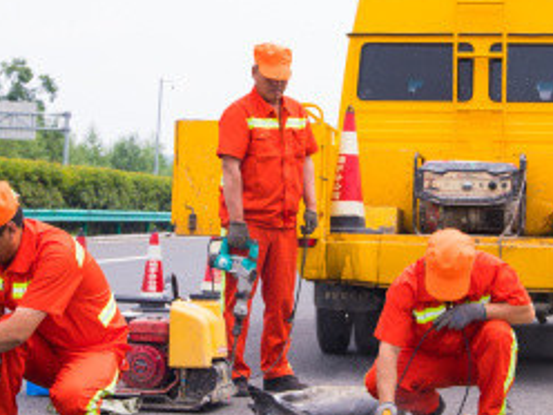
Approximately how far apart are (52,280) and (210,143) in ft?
13.9

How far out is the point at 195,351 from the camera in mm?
6758

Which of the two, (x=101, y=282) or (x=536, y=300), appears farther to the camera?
(x=536, y=300)

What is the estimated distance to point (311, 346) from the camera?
10.1 meters

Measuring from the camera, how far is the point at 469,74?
1001 cm

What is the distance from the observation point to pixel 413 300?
19.7 feet

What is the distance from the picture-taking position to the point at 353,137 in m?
8.99

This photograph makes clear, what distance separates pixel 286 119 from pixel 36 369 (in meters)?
2.63

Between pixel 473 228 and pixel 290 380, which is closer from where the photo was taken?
pixel 290 380

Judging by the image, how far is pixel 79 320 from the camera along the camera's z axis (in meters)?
5.46

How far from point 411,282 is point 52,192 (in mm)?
29255

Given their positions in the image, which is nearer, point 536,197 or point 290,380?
point 290,380

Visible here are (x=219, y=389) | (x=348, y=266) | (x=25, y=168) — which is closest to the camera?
(x=219, y=389)

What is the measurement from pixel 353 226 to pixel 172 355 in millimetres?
2366

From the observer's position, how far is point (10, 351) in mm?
5259

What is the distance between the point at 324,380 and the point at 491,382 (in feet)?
7.50

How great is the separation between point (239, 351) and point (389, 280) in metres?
1.34

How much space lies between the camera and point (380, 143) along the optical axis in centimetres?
990

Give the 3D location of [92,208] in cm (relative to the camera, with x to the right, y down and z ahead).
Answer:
(-522, 2, 3788)

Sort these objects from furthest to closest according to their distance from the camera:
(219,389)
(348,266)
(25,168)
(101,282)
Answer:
(25,168) > (348,266) > (219,389) > (101,282)

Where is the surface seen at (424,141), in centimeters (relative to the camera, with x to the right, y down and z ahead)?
(111, -49, 993)

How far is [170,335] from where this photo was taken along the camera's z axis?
22.5 feet

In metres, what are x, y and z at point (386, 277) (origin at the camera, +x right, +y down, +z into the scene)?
(0.71, 0.45, 8.51)
